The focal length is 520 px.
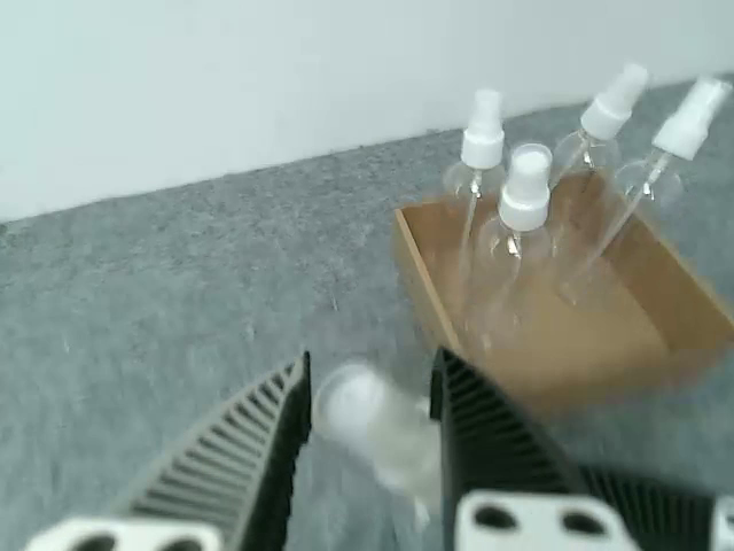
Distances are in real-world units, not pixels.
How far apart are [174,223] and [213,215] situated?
2.9 cm

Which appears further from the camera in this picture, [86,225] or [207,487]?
[86,225]

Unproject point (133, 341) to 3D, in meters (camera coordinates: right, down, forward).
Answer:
(-0.148, 0.040, 0.332)

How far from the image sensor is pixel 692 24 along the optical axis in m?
0.445

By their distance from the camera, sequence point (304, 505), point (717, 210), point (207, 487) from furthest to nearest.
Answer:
1. point (717, 210)
2. point (304, 505)
3. point (207, 487)

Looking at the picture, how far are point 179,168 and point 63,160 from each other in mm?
86

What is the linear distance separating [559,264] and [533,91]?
7.60 inches

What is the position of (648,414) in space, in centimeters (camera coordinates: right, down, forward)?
(15.3, 7.3, 28.2)

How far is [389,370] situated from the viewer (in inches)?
12.08

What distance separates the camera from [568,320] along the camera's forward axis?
1.079ft

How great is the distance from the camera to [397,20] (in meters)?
0.389

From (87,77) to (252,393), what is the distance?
361 mm

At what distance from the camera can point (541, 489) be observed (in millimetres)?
77

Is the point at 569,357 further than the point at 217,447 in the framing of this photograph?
Yes

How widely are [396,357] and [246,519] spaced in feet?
0.784

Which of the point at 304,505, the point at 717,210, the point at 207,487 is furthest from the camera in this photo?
the point at 717,210

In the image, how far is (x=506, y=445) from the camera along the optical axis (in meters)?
0.087

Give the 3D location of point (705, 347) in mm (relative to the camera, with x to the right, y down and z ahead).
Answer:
(190, 38, 291)

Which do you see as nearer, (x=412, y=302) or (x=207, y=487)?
(x=207, y=487)

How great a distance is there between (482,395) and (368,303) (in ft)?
0.765

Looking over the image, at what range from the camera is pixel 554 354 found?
0.315 meters

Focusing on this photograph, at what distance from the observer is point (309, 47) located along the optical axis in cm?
39.0

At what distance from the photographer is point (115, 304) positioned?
0.350 metres
